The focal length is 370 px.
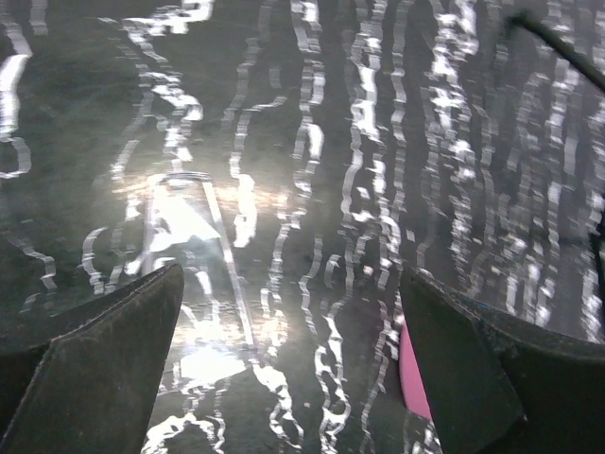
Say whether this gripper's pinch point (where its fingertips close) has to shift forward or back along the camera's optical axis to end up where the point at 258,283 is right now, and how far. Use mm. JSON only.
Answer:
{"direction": "forward", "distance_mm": 128}

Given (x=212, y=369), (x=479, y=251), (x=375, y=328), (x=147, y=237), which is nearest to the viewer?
(x=147, y=237)

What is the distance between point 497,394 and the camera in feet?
0.26

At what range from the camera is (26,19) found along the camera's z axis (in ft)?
0.67

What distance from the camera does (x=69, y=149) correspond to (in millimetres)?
216

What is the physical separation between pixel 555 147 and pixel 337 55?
13.81 inches

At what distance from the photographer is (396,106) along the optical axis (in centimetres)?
34.1

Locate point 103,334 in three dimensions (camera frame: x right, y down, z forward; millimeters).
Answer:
(-46, 25, 87)

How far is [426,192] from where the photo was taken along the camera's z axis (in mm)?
363

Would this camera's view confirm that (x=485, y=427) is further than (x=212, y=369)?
No

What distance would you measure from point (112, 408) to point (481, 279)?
1.331ft

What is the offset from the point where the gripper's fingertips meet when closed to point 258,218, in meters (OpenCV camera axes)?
(-0.026, -0.026, 0.127)

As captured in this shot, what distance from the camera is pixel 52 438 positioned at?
72 millimetres

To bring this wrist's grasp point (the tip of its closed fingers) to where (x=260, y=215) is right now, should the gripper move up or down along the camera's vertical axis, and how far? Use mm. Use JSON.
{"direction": "up", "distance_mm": 29}

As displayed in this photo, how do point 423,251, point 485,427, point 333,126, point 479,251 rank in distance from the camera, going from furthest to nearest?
1. point 479,251
2. point 423,251
3. point 333,126
4. point 485,427

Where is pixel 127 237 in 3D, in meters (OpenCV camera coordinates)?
(-0.106, 0.005, 0.233)

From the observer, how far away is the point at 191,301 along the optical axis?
0.831 feet

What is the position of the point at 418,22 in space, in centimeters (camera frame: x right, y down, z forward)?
(11.8, -19.9, 35.2)

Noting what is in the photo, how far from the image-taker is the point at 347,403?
0.32 m

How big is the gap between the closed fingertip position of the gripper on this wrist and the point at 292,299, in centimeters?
14.8

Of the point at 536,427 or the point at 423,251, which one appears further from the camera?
the point at 423,251

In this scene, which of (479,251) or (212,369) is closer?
(212,369)

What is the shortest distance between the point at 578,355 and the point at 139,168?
0.772ft

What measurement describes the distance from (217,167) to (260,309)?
109 mm

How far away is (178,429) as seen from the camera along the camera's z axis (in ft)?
0.82

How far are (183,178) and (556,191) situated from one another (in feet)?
1.57

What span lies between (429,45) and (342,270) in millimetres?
238
